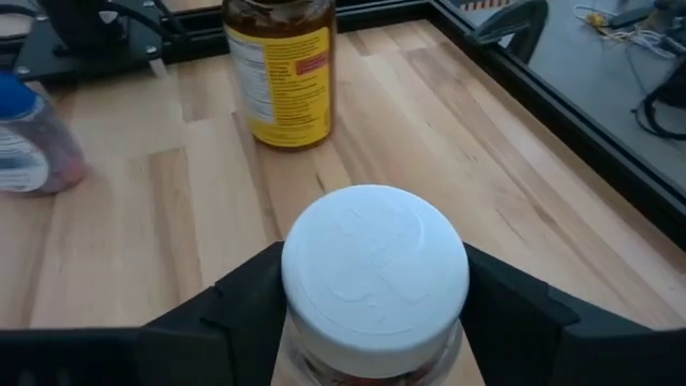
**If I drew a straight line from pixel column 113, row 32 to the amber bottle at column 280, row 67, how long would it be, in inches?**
9.0

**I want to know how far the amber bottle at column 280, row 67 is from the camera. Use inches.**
8.6

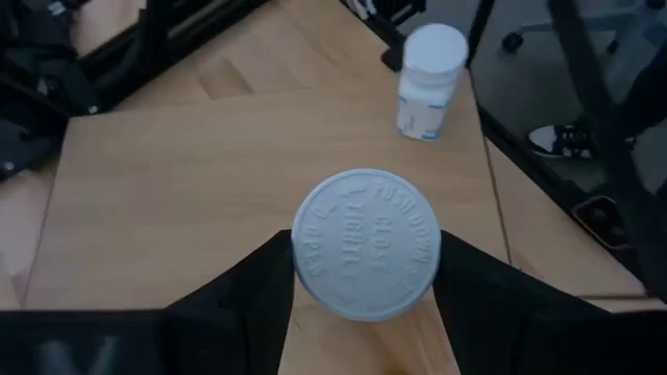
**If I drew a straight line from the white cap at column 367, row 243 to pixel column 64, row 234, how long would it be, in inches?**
13.0

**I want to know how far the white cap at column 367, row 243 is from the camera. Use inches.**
3.8

